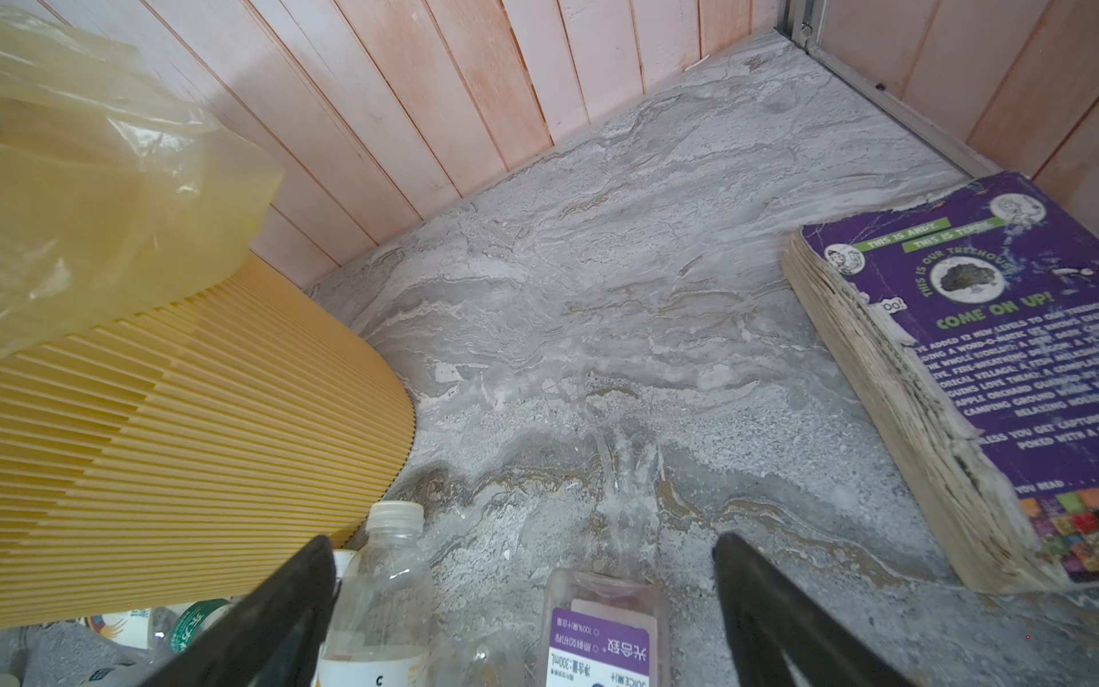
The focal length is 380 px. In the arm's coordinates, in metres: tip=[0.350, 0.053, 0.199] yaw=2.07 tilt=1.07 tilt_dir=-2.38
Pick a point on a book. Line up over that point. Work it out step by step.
Book: at (948, 289)
Where the gripper would land: (645, 573)
Offset right in the picture ≈ 0.192 m
Offset up in the picture ≈ 0.126 m
Picture right, in the arm's axes = (cos(yaw), sin(yaw)) = (cos(2.07), sin(2.07)) = (-0.479, 0.878)
Picture up, in the arm's axes = (-sin(yaw), cos(yaw)) = (-0.878, -0.479)
Move = offset right × picture right + offset up × picture up = 0.192 × (-0.479, 0.878) + 0.126 × (-0.878, -0.479) = (-0.203, 0.108) m
Goal = tip + move = (0.350, 0.053) + (-0.203, 0.108) = (0.147, 0.161) m
Length of the move = √((-0.203)² + 0.108²) = 0.230 m
Lined up before the move (within 0.02 m)? 0.230 ≥ 0.02, so no
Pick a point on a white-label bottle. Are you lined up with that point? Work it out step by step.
White-label bottle: at (379, 628)
Where the gripper would land: (645, 573)
Offset right in the picture ≈ -0.202 m
Offset up in the picture ≈ -0.031 m
Picture right, in the arm's axes = (cos(yaw), sin(yaw)) = (cos(2.07), sin(2.07)) = (-0.479, 0.878)
Picture up, in the arm's axes = (-sin(yaw), cos(yaw)) = (-0.878, -0.479)
Move = offset right × picture right + offset up × picture up = -0.202 × (-0.479, 0.878) + (-0.031) × (-0.878, -0.479) = (0.124, -0.163) m
Goal = tip + move = (0.350, 0.053) + (0.124, -0.163) = (0.474, -0.110) m
Length of the move = √(0.124² + (-0.163)²) = 0.205 m
Lined up (within 0.02 m)? 0.205 ≥ 0.02, so no
